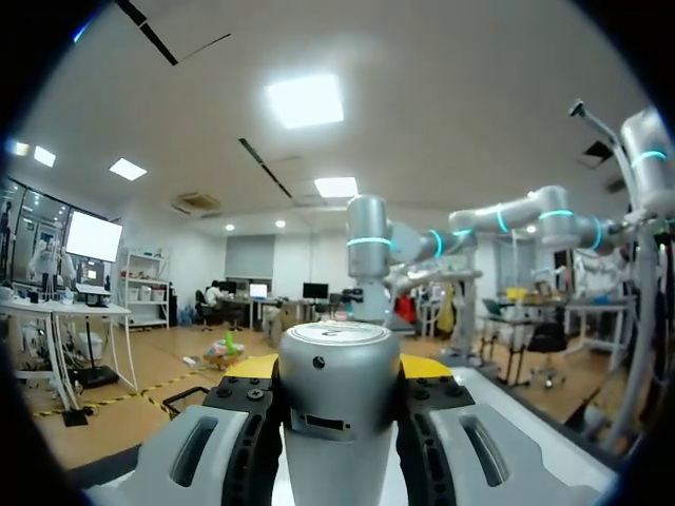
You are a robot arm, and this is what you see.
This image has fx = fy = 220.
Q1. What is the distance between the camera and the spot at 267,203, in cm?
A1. 401.1 centimeters

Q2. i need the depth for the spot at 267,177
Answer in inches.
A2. 119.9 inches

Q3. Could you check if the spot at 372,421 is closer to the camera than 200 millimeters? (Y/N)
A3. Y

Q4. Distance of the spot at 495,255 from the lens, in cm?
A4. 461.5 centimeters

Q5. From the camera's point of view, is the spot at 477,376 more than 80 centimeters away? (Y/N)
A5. N

